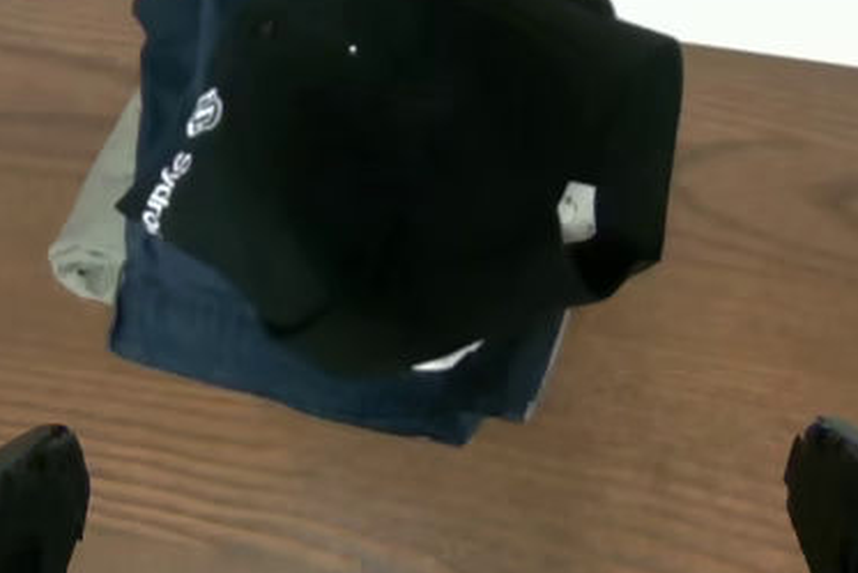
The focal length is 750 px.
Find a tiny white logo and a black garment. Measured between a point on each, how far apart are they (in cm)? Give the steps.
Tiny white logo: pixel (208, 107), depth ≈ 33.7 cm
Black garment: pixel (438, 83), depth ≈ 34.8 cm
Offset in the image plane ≈ 10.4 cm
Depth offset = 34.8 - 33.7 = 1.1 cm
Straight-line distance = sqrt(offset in the image plane^2 + depth offset^2) = sqrt(10.4^2 + 1.1^2) = 10.5 cm
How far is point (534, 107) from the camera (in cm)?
34.2
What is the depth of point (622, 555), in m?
0.396
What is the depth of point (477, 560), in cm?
39.3
